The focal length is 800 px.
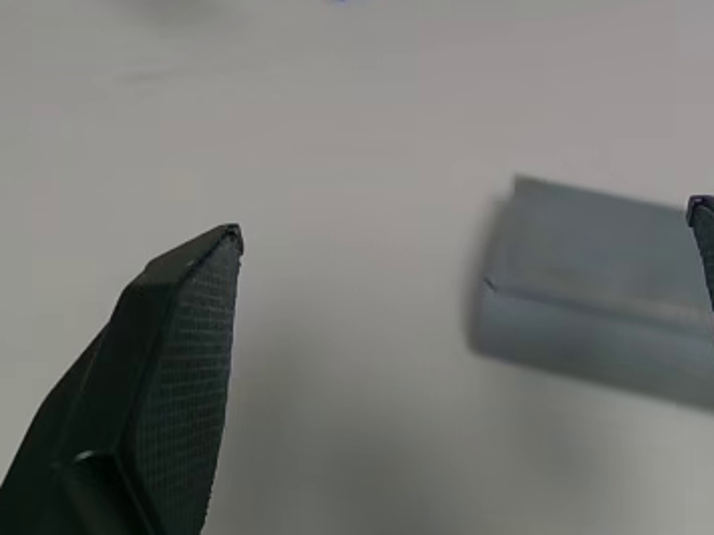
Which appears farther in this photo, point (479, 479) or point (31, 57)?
point (31, 57)

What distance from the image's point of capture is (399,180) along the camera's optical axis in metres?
0.282

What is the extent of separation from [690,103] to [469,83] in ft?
0.303

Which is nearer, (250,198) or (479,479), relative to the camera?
(479,479)

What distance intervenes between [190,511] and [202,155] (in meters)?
0.208

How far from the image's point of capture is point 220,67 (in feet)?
1.092

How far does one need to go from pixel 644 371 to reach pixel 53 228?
0.191m

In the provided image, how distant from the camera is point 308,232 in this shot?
264mm

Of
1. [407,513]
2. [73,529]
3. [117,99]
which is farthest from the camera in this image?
[117,99]

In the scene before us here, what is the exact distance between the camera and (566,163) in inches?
11.33

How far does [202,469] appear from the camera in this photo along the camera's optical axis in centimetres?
10.7

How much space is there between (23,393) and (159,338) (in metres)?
0.143

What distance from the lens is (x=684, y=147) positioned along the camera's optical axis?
0.968 feet

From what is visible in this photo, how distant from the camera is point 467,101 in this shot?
317 millimetres

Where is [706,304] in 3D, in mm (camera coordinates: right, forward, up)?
(92, 203, -10)

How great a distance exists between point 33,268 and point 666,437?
0.638 ft

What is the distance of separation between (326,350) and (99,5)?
230mm

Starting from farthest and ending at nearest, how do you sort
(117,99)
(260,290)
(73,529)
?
(117,99), (260,290), (73,529)

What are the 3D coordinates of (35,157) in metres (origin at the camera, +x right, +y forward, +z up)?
(-0.117, 0.292, 0.040)

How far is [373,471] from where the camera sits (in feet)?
0.672

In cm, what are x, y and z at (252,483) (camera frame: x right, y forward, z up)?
(-2.6, 20.3, -5.3)

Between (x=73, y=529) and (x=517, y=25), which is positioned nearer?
(x=73, y=529)

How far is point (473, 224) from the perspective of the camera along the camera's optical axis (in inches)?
10.51
